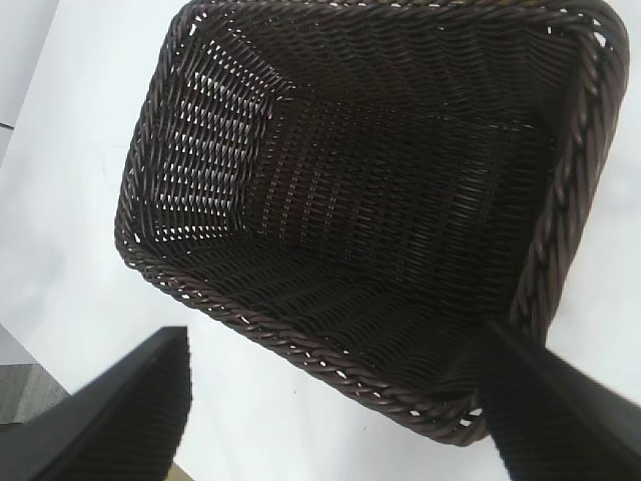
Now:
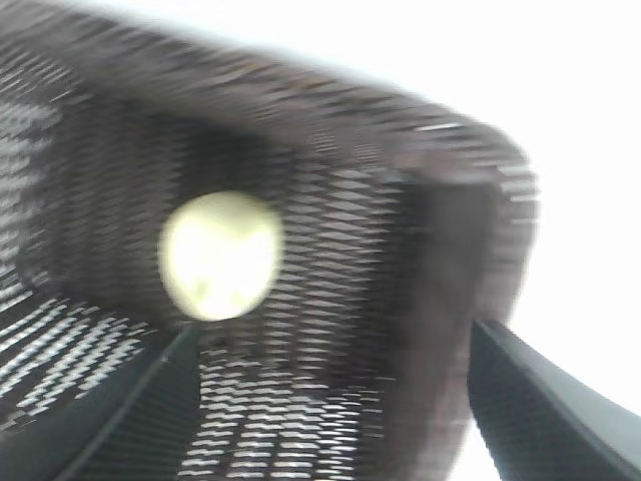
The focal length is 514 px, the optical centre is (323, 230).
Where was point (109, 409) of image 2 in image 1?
on the gripper
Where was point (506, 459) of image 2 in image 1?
on the gripper
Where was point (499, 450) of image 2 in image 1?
on the gripper
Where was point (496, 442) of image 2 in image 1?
on the gripper
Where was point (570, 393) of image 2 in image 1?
on the gripper
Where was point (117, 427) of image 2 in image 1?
on the gripper
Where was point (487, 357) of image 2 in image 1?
on the gripper
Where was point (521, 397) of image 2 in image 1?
on the gripper
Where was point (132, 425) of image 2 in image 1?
on the gripper
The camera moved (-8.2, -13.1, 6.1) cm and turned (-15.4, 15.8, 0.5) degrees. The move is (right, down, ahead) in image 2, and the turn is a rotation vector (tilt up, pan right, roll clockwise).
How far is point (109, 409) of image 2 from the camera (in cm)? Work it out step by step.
In image 1: it moves with the camera, so can't triangulate
Depth by eye ~ 8.3 cm
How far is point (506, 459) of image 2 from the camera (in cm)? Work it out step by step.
In image 1: it moves with the camera, so can't triangulate
Depth by eye ~ 10.2 cm
